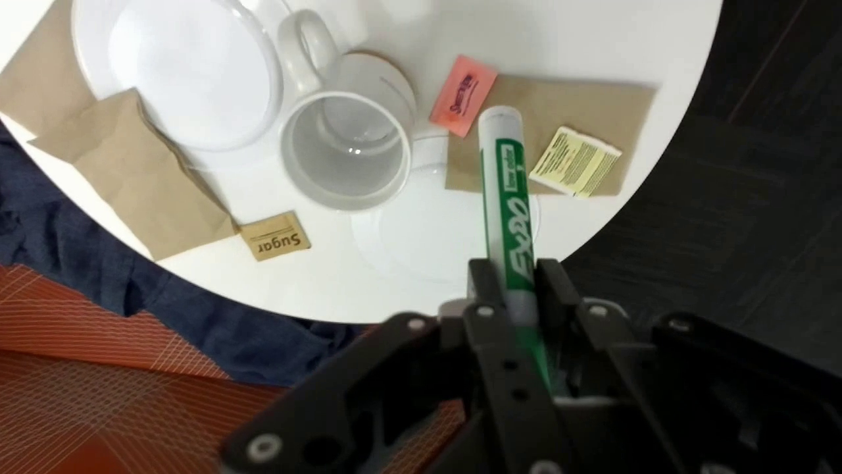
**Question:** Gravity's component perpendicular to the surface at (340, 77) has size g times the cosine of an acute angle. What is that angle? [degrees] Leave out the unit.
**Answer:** 90

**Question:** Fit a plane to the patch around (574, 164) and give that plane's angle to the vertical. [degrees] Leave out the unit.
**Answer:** 88

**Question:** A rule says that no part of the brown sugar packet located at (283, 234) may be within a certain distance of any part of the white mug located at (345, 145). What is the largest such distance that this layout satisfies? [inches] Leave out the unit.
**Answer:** 4.0

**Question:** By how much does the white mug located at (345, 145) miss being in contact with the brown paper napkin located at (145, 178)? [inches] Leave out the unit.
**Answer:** 5.2

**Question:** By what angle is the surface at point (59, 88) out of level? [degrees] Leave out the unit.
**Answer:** 3

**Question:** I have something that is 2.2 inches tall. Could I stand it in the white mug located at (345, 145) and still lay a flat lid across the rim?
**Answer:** yes

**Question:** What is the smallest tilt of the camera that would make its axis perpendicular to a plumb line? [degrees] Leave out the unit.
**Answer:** 54

